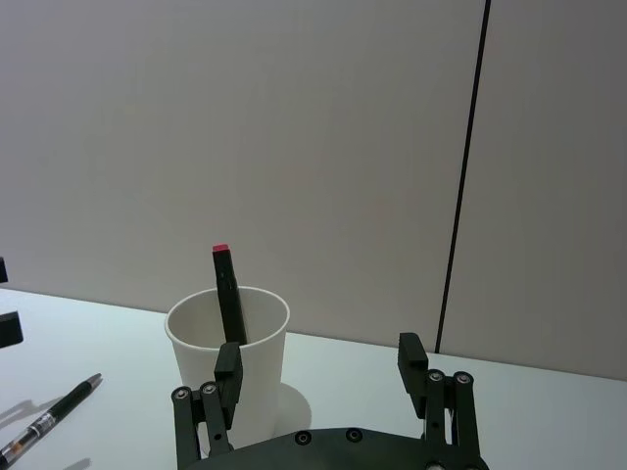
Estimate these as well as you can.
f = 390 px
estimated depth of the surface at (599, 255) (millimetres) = 366
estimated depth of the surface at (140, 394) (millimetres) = 379
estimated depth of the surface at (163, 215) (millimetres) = 466
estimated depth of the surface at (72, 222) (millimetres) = 500
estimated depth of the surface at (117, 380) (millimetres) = 397
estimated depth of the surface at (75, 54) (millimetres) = 414
